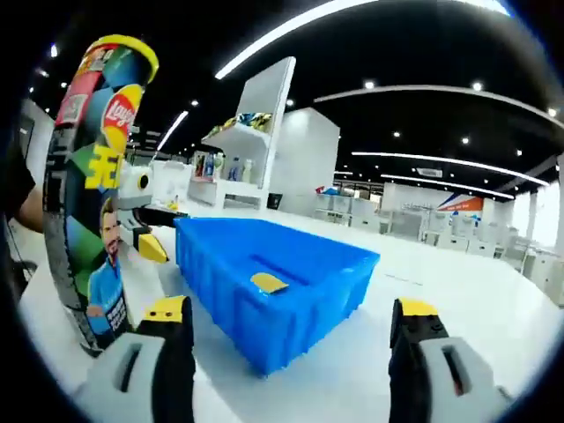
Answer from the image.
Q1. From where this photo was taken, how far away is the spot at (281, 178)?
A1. Roughly 3014 mm from the viewpoint.

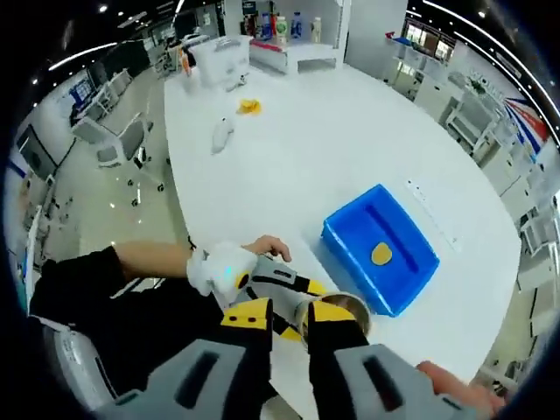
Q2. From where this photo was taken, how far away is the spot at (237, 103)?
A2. Roughly 640 mm from the viewpoint.

